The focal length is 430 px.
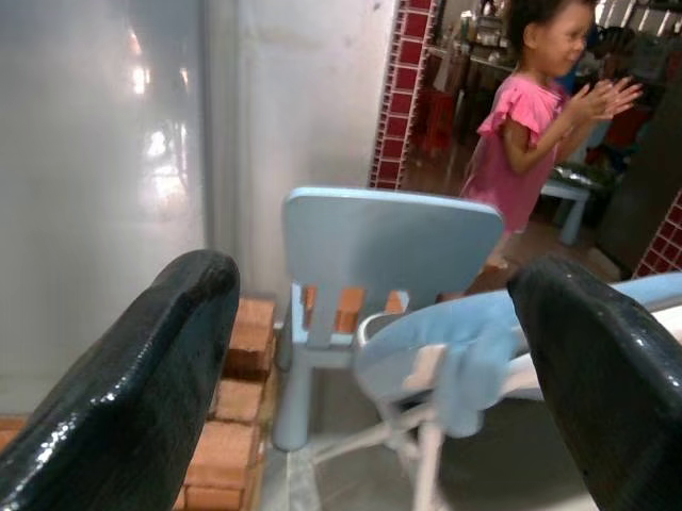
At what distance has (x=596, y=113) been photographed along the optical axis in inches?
39.82

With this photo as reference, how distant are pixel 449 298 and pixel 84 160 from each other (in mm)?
629

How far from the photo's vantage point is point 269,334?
1022 mm

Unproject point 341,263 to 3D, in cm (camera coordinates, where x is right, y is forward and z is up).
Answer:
(-0.2, 74.5, -2.4)

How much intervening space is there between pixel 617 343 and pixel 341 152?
0.979m

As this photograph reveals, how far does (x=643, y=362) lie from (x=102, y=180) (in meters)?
0.632

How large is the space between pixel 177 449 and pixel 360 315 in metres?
0.769

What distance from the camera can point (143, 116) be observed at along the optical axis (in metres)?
0.541

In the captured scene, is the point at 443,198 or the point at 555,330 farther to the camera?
the point at 443,198

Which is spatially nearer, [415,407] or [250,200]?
[415,407]

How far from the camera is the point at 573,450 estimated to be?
8.1 centimetres

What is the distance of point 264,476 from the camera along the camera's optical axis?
911mm

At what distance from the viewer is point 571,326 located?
7.9 centimetres

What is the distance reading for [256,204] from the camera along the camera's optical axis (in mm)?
1063

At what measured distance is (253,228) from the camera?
3.584ft

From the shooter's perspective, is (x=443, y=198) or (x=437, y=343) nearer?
(x=437, y=343)

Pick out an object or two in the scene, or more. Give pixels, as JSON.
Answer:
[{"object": "light blue chair", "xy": [384, 249]}]

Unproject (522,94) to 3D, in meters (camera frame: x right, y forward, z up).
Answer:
(0.418, 0.998, 0.362)
